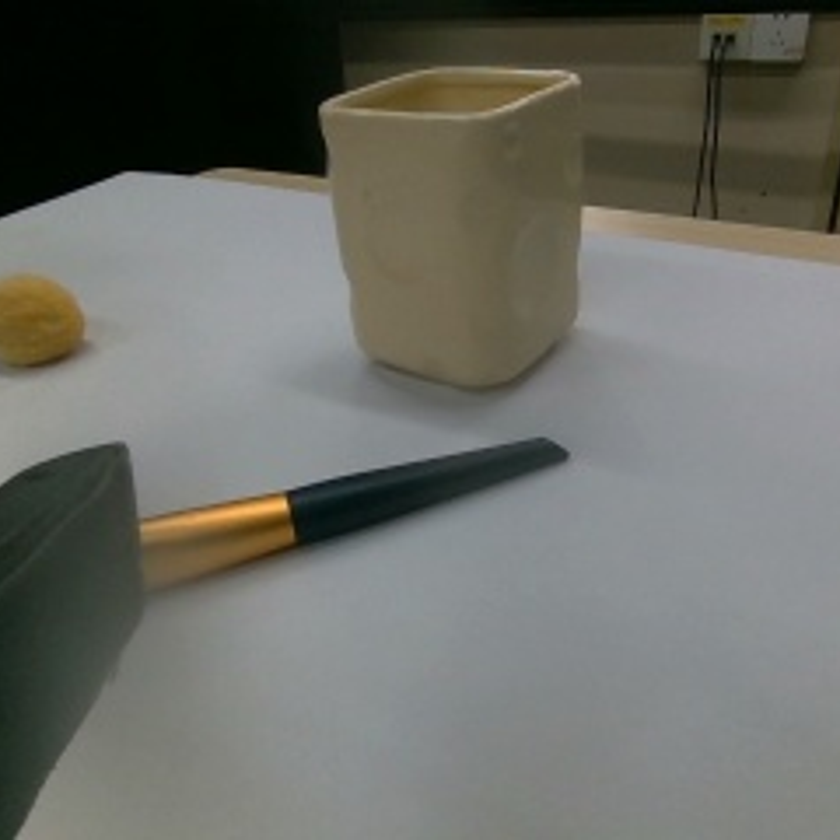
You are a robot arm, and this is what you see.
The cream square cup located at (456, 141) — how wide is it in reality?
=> Approx. 3.8 inches.
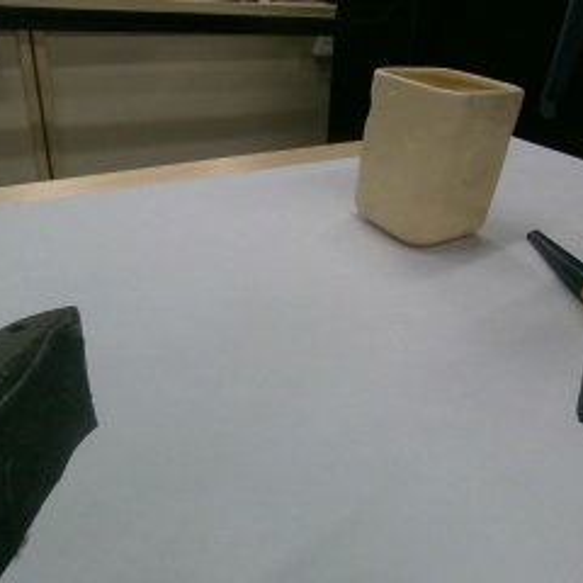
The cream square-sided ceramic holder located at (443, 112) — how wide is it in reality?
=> Approx. 3.7 inches.
